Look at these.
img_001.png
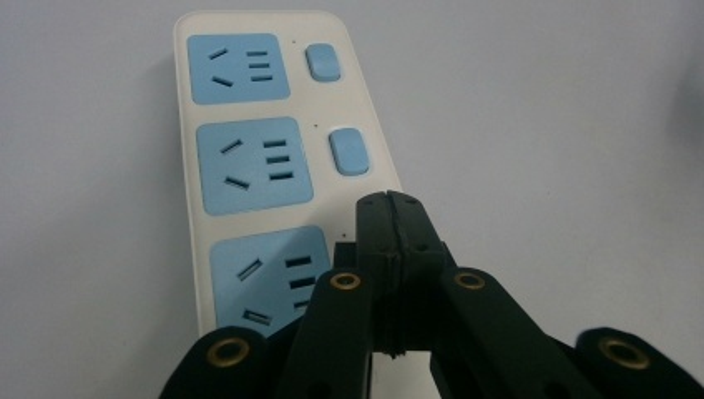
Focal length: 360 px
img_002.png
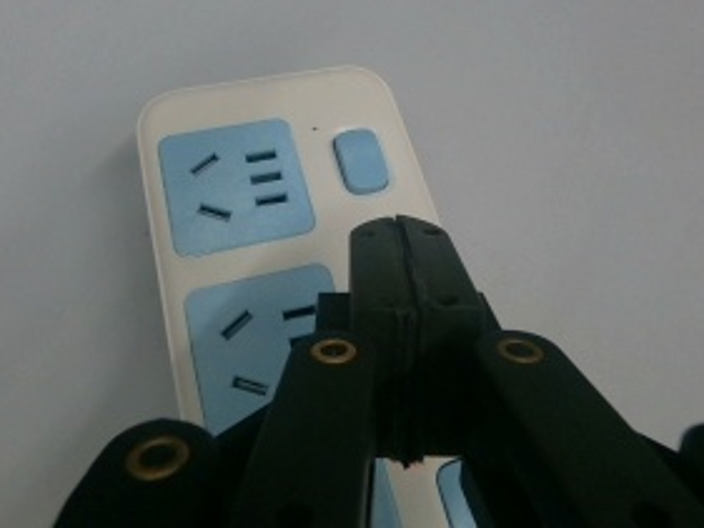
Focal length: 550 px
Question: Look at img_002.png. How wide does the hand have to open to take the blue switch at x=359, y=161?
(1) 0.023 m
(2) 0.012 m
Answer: 2

